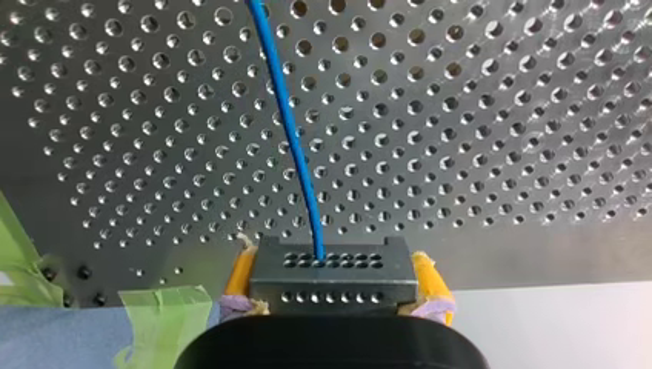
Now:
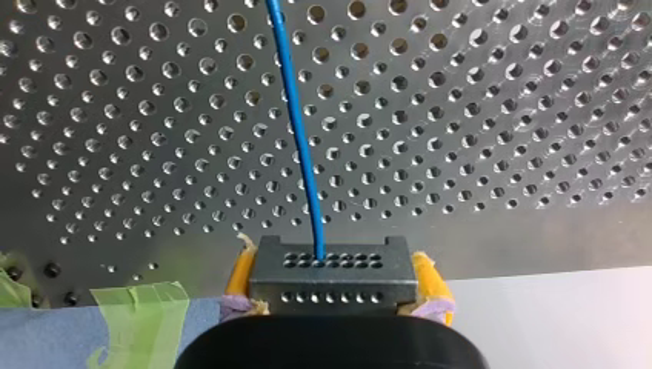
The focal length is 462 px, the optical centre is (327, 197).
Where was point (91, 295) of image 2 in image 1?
[118, 297]
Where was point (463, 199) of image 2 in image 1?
[473, 213]
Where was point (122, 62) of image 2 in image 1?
[159, 84]
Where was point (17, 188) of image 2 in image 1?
[57, 196]
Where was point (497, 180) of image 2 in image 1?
[505, 197]
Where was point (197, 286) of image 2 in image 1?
[219, 290]
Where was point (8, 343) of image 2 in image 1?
[36, 340]
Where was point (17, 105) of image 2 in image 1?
[61, 120]
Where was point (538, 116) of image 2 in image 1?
[545, 138]
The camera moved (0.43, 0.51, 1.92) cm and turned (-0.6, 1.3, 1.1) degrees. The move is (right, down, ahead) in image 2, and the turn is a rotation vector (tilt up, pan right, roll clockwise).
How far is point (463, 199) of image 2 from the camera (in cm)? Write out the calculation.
Same point in image 1: (473, 213)
Lens distortion: small
Without the rotation = (473, 213) rotated by (0.6, -1.3, -1.1) degrees = (462, 205)
Disparity in y = 205 - 199 = 6 px, too small to triangulate
Depth ≈ 29.9 cm
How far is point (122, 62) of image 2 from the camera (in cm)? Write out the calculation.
Same point in image 1: (159, 84)
Lens distortion: small
Without the rotation = (159, 84) rotated by (0.6, -1.3, -1.1) degrees = (144, 81)
Disparity in x = 144 - 122 = 22 px
Pixels from centre = 144 - 327 = -183 px
Depth = (focal length · move right - pixels from centre · move ahead) / disparity = (462 · 0.43 - (-183) · 1.92) / 22 = (198.66 - (-351.36)) / 22 = 550.02 / 22 = 25.0 cm
